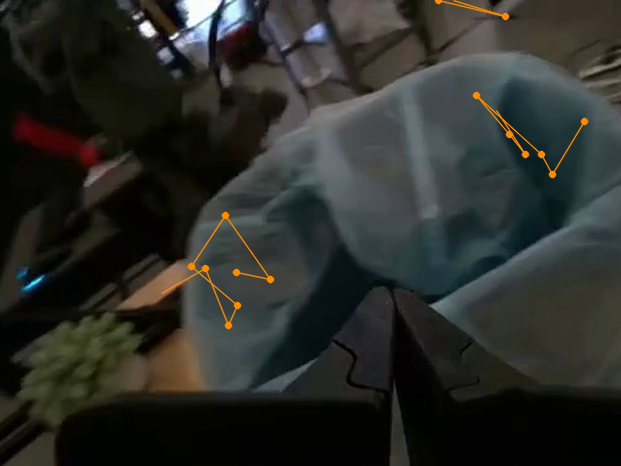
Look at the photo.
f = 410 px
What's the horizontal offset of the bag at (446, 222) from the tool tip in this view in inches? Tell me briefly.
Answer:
2.1 inches to the right, more or less.
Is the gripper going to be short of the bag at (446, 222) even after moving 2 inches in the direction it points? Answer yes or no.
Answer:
Yes
